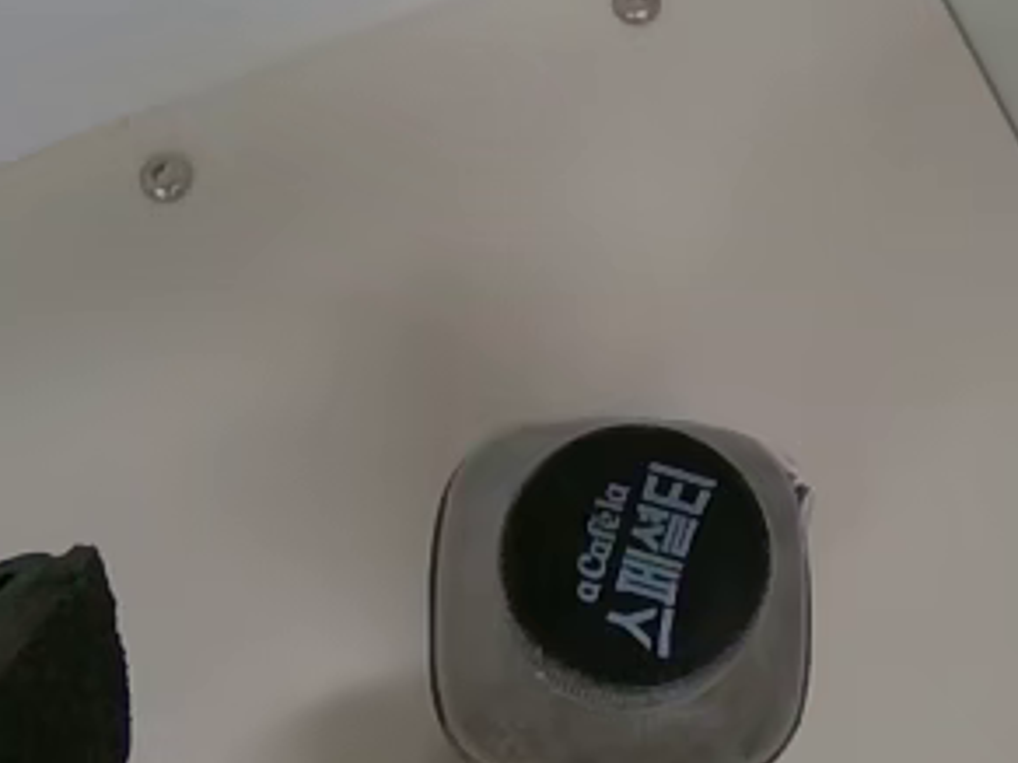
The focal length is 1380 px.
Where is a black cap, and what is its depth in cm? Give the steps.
Position in the image: (638, 558)
Edges: (502, 558), (767, 558)
Span in the image = 767 - 502 = 265 px
Physical span: about 3.7 cm
Depth = focal length * physical span / span in the image = 1380 * 3.7 / 265 = 19.3 cm
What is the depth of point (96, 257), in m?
0.365
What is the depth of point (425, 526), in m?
0.357
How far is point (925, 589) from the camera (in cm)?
36.6
